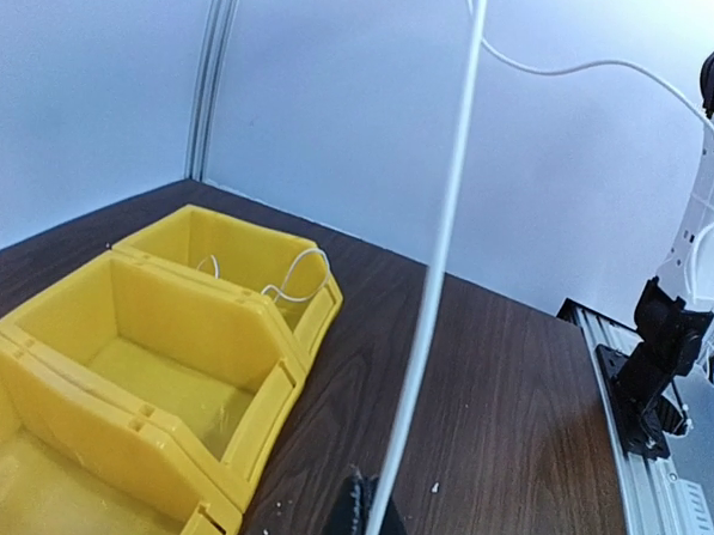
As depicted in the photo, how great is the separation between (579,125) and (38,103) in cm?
71.6

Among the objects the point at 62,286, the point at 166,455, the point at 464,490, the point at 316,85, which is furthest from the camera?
the point at 316,85

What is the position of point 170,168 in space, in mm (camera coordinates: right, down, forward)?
(-334, -181, 658)

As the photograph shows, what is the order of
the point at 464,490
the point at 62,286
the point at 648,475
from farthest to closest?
the point at 648,475 > the point at 464,490 > the point at 62,286

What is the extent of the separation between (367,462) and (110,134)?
549 mm

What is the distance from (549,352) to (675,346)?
0.536 feet

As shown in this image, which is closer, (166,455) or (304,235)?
(166,455)

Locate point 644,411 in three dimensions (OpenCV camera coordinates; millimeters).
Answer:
(327, 159, 357)

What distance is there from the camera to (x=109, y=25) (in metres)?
0.405

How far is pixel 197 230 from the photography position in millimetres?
381

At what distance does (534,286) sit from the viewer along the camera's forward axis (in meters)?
0.604

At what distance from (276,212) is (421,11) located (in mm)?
381

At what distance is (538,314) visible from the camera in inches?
21.38

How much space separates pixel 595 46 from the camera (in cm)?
44.4

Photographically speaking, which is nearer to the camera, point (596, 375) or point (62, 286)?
point (62, 286)

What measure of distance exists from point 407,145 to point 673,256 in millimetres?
399

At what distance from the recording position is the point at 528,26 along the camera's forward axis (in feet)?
1.531

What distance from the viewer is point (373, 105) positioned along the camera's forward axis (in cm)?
58.2

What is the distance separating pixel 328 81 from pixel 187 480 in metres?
0.582

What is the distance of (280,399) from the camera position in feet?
0.835

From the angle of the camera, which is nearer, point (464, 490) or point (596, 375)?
point (464, 490)

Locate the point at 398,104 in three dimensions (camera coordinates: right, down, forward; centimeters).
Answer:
(6.2, -24.4, 56.9)

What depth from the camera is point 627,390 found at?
386 millimetres
